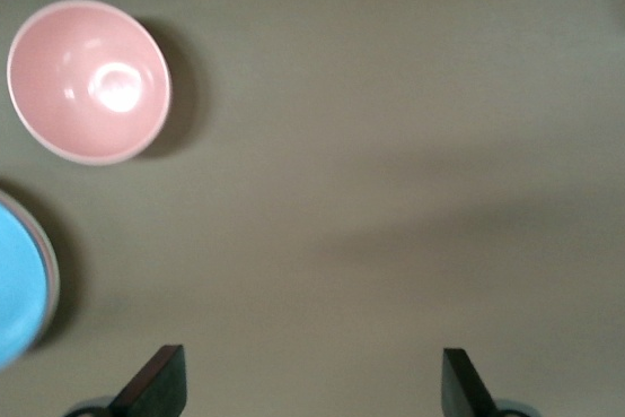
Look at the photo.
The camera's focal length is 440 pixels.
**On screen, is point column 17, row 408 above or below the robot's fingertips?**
Point column 17, row 408 appears below the robot's fingertips in the photo.

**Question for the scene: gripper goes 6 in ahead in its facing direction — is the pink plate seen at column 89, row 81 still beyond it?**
yep

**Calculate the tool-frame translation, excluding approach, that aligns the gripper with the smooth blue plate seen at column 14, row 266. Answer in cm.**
The gripper should go 32.1 cm left and 3.8 cm down.

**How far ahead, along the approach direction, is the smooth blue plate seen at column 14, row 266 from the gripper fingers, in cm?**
Looks like 27.0 cm.

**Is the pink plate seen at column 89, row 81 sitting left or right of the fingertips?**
Left, judging by the image.

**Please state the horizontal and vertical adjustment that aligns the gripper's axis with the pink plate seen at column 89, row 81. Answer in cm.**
The in-plane displacement from the gripper axis to the pink plate seen at column 89, row 81 amounts to 23.4 cm left and 14.2 cm up.

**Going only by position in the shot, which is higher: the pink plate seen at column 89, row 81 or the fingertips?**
In the shot, the pink plate seen at column 89, row 81 appears higher than the fingertips.

